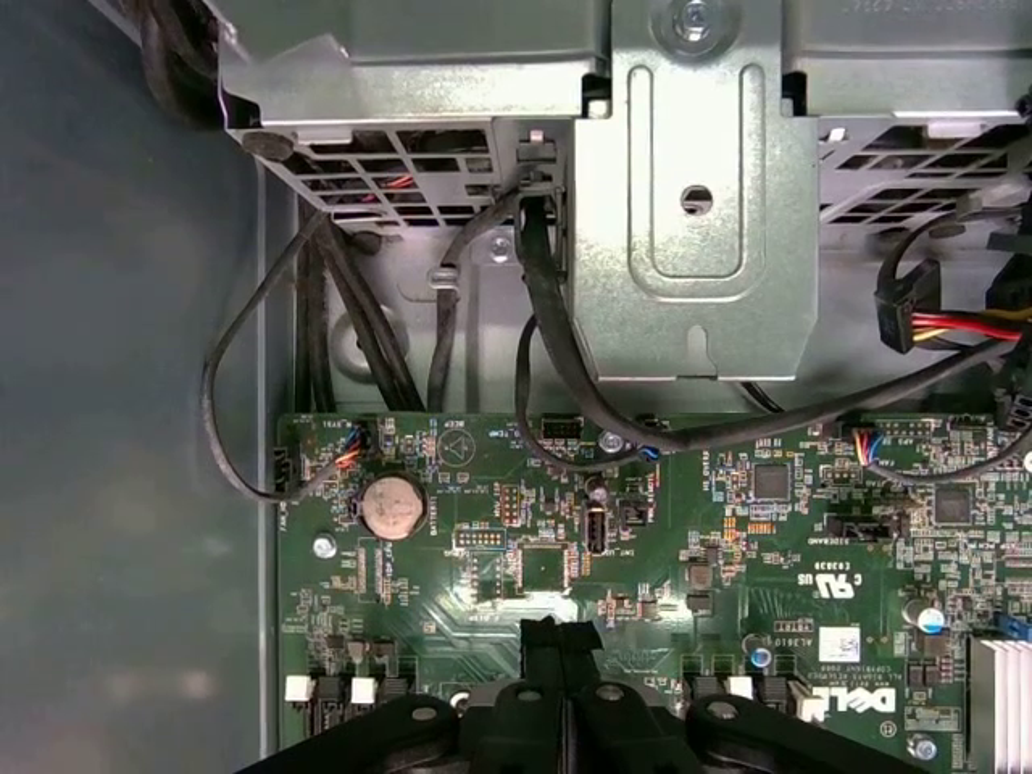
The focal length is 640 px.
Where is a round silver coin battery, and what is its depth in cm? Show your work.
Position in the image: (392, 508)
Opposite edges: (394, 474), (394, 540)
Size in the image = 540 - 474 = 66 px
Physical size ≈ 2.1 cm
Depth = focal length · physical size / size in the image = 640 · 2.1 / 66 = 20.4 cm
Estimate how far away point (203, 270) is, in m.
0.172
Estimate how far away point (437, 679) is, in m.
0.211
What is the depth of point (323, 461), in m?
0.212
